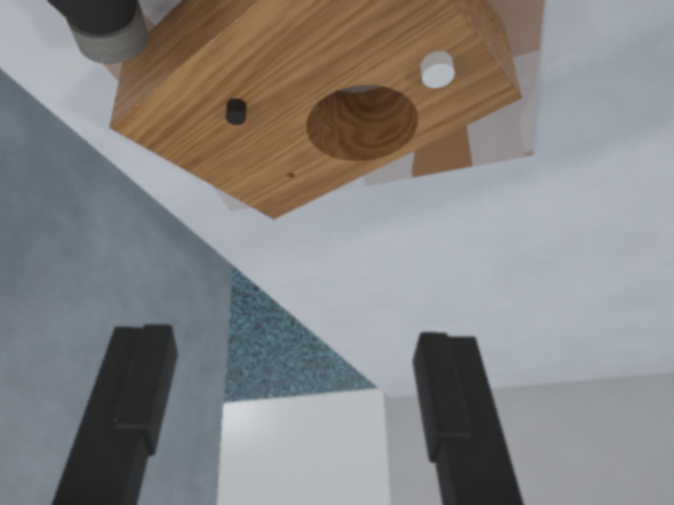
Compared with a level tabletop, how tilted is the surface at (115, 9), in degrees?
42 deg

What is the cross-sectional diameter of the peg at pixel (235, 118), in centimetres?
0.9 cm

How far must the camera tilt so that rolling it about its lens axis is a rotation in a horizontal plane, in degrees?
62 deg

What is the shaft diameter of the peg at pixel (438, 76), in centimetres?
1.2 cm

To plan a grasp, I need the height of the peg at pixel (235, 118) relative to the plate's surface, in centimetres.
0.7 cm

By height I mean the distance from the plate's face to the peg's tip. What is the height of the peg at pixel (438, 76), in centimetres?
0.7 cm

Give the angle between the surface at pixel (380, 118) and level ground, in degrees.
90 deg

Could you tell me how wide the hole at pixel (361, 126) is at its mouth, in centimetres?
5.2 cm

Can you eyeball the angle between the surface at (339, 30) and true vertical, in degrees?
90 deg

